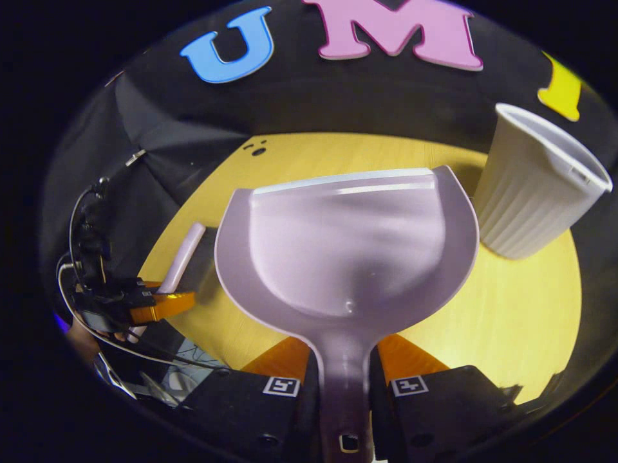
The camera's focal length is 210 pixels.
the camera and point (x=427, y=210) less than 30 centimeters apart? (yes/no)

yes

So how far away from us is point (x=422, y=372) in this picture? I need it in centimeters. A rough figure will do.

6 centimeters

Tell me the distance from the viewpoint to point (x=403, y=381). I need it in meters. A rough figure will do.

0.05 meters

